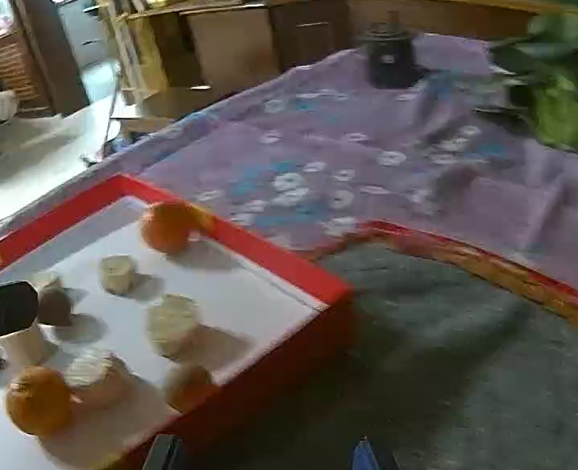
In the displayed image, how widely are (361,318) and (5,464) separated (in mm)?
196

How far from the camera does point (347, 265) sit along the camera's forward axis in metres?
0.282

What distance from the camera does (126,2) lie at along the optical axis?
6.421ft

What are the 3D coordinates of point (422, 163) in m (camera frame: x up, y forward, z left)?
(0.060, 0.387, -0.106)

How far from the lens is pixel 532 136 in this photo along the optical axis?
1.322 feet

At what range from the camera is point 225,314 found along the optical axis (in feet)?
0.869

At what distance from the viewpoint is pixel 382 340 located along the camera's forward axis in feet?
0.773

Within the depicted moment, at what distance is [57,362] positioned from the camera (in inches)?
9.83

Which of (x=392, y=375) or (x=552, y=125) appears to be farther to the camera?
(x=552, y=125)

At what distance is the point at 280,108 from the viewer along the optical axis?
0.532m

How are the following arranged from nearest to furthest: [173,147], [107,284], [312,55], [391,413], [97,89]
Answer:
1. [391,413]
2. [107,284]
3. [173,147]
4. [312,55]
5. [97,89]

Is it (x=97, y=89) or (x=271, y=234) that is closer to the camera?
(x=271, y=234)

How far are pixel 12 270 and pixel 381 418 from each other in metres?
0.306

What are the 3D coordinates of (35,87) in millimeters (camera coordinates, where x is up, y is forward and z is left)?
(1280, 3553, 2004)

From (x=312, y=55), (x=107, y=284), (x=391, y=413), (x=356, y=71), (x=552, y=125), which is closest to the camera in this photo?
(x=391, y=413)

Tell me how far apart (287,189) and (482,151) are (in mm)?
168

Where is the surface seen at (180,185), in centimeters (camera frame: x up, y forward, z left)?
(4.4, 42.3, 9.3)

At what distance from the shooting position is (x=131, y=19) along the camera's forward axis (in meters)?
1.993

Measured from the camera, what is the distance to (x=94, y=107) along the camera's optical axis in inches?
138.50

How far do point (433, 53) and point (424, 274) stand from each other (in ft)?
1.560

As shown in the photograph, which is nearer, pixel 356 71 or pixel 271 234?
pixel 271 234

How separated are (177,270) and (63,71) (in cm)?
384.0

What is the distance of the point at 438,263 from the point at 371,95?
12.55 inches
